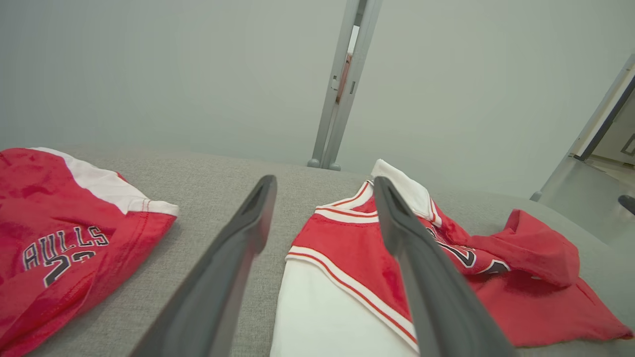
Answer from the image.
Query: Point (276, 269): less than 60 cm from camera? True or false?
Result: True
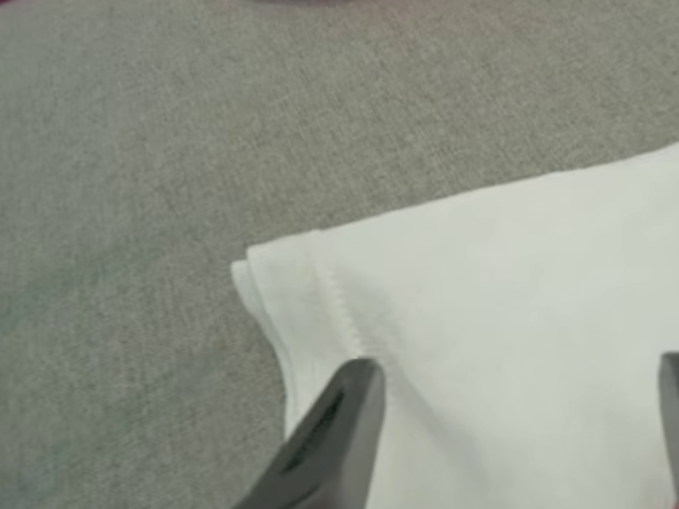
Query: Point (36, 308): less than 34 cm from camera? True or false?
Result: True
